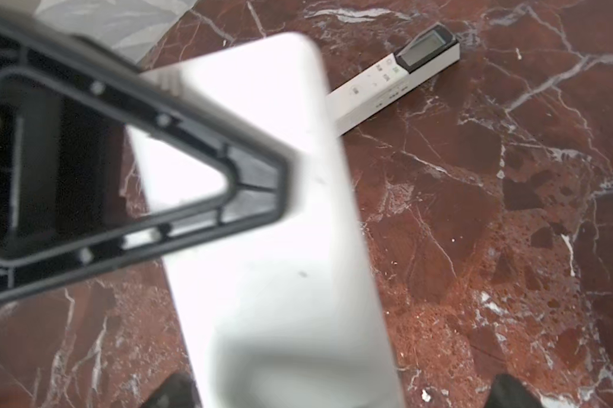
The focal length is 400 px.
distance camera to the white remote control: 35.4 cm
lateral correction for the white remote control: right
